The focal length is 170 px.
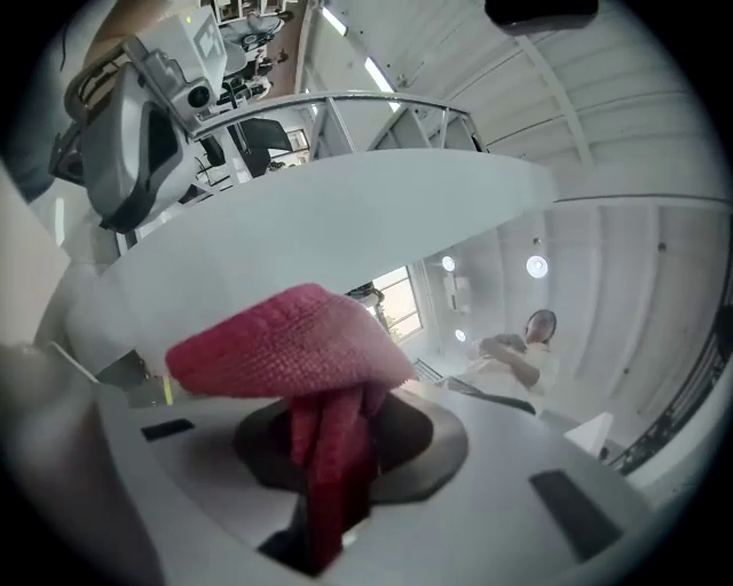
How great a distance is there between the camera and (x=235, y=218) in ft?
0.786

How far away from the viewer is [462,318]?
232.80 inches

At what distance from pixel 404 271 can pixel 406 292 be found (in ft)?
2.348

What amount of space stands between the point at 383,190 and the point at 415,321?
6328 mm

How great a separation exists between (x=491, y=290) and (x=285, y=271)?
236.39 inches

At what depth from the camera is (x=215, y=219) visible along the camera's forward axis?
228 millimetres

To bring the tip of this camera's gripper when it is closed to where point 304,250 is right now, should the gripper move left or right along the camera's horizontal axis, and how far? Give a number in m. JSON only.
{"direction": "left", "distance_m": 0.093}

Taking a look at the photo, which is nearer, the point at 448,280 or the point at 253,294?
the point at 253,294

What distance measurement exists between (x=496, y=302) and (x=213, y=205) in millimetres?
6254

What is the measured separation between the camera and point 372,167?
11.91 inches

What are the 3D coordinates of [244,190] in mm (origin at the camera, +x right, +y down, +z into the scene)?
(-202, -173, 237)

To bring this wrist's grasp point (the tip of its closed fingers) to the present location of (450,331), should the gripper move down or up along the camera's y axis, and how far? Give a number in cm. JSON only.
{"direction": "down", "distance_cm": 157.6}

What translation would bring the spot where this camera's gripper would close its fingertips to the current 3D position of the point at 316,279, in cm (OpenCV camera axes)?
(-7.4, -7.3, 19.0)

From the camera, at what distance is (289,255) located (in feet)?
0.910

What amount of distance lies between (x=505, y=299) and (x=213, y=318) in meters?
6.073

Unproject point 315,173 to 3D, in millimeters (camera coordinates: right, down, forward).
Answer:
(-85, -213, 271)

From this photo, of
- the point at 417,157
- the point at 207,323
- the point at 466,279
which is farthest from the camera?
the point at 466,279

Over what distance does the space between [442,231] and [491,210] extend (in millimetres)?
242

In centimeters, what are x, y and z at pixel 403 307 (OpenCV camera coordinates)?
(143.7, 56.0, 594.6)

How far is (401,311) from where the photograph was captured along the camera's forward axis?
19.496 ft

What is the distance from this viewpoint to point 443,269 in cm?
579.0

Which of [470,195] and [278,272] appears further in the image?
[470,195]

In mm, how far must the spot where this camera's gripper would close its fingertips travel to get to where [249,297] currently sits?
247

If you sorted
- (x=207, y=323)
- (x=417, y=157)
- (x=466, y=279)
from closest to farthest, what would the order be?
1. (x=207, y=323)
2. (x=417, y=157)
3. (x=466, y=279)

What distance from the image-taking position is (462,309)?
580.8 cm

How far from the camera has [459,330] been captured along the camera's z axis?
241.93 inches

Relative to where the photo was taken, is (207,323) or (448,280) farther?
(448,280)
